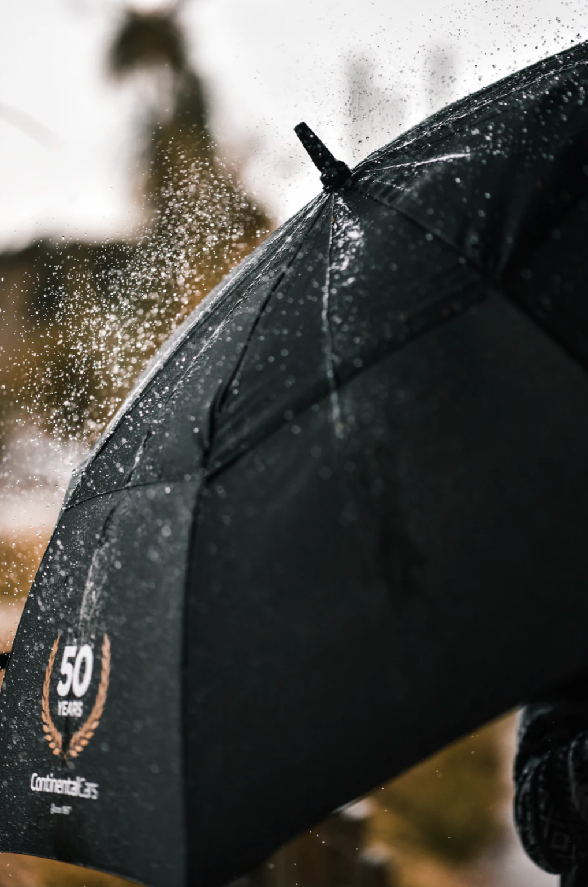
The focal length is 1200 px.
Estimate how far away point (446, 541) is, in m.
0.781
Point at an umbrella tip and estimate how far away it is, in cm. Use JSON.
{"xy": [323, 159], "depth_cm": 103.8}
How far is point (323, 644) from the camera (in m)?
0.796
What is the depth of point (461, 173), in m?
0.922
